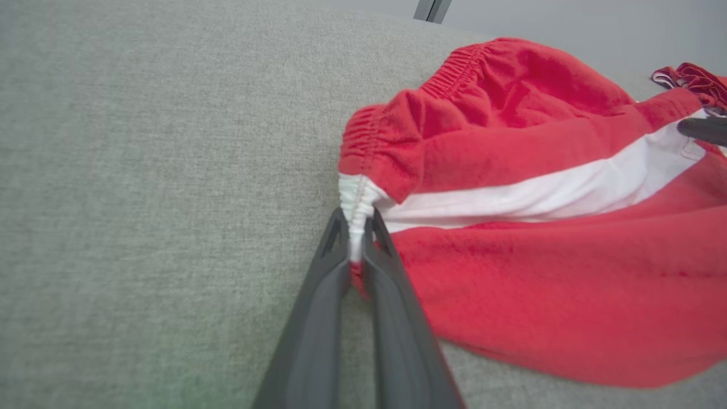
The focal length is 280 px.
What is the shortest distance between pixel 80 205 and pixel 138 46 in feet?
0.35

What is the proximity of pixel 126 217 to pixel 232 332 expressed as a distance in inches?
2.27

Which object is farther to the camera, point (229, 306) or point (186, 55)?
point (186, 55)

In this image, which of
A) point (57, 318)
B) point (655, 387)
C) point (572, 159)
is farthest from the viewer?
point (572, 159)

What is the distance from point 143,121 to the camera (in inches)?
4.83

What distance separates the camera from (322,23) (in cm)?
21.4

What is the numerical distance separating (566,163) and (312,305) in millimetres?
145

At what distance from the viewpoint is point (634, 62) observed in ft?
2.18

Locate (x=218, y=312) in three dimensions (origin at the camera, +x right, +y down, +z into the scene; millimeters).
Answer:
(-46, 37, 88)

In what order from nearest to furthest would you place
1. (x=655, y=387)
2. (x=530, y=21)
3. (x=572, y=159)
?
1. (x=655, y=387)
2. (x=572, y=159)
3. (x=530, y=21)

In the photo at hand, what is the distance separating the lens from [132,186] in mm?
105

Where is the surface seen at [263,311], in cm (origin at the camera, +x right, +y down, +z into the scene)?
(-3.2, 3.8, 9.1)

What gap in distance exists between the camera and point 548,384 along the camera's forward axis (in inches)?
3.90

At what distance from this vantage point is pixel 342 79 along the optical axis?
0.17 meters

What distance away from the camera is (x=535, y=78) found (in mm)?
188

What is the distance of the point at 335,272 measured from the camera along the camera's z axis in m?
0.07

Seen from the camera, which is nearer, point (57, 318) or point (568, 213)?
point (57, 318)

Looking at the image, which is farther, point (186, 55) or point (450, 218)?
point (186, 55)

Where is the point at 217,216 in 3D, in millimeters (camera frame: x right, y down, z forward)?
(-55, 8, 105)

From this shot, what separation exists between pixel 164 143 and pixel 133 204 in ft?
0.10

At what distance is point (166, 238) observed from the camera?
9.7 centimetres

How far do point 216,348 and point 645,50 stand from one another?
1004 millimetres

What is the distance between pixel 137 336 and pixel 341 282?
6.5 cm
